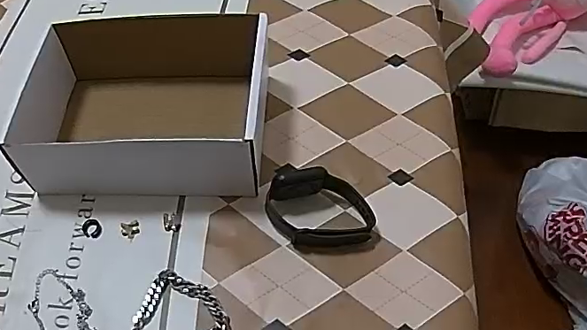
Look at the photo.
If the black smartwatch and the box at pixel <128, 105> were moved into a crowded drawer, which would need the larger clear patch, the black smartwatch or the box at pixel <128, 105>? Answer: the box
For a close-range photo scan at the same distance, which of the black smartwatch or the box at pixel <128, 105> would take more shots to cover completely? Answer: the box
